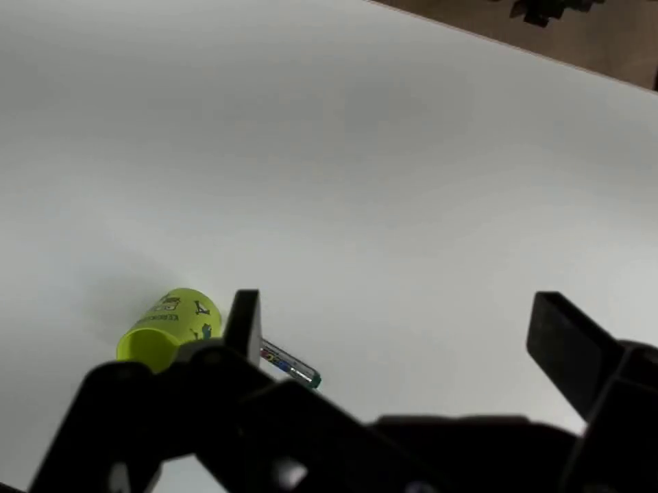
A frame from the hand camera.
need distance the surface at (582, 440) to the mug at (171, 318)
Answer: 494 mm
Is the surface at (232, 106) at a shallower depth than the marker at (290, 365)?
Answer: yes
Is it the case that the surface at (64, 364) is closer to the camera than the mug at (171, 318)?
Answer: no
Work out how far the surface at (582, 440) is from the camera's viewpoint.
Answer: 82 mm
